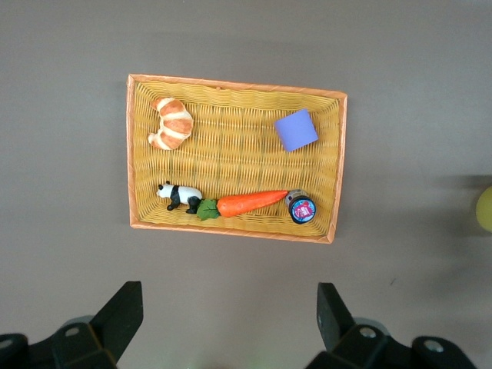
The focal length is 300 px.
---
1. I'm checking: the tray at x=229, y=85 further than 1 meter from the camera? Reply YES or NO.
NO.
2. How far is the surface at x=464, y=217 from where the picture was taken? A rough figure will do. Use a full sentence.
Seen from the camera, the surface at x=464, y=217 lies at a depth of 0.63 meters.
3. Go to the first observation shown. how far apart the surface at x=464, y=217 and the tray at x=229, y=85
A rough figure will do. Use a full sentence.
distance from the surface at x=464, y=217 to the tray at x=229, y=85 is roughly 0.56 meters
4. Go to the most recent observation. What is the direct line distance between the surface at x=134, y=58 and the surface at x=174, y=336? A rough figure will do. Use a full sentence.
The vector from the surface at x=134, y=58 to the surface at x=174, y=336 has a length of 0.61 meters.
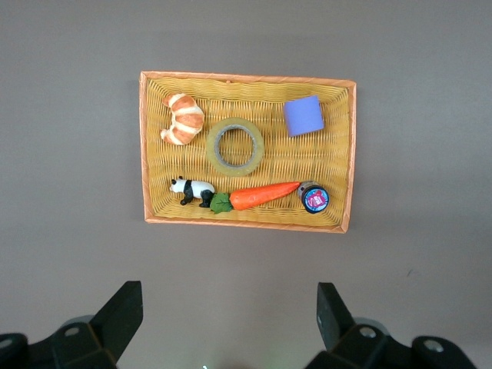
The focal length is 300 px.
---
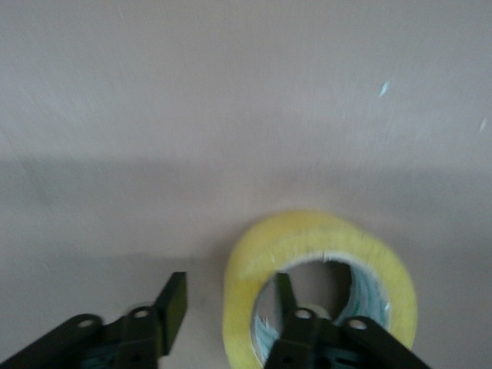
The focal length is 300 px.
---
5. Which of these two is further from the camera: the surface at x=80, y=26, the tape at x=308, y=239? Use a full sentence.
Looking at the surface at x=80, y=26 and the tape at x=308, y=239, the one further back is the surface at x=80, y=26.
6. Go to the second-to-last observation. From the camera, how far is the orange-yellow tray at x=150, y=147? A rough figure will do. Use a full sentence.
Seen from the camera, the orange-yellow tray at x=150, y=147 lies at a depth of 0.58 meters.
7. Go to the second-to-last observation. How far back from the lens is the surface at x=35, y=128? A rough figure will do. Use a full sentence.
The surface at x=35, y=128 appears at a camera distance of 0.62 meters.
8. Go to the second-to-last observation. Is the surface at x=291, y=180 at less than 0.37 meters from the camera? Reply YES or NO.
NO.
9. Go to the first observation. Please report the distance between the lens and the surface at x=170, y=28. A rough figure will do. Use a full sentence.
From the look of it, the surface at x=170, y=28 is 0.57 meters from the camera.
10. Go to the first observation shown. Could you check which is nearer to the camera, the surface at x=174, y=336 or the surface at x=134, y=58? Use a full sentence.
Of the surface at x=134, y=58 and the surface at x=174, y=336, the one nearer the lens is the surface at x=134, y=58.
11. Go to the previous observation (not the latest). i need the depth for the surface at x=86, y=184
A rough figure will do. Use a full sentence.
The camera sees the surface at x=86, y=184 at a depth of 0.64 meters.
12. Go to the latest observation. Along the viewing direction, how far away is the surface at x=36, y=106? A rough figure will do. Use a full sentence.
From the lens, the surface at x=36, y=106 is about 0.18 meters away.
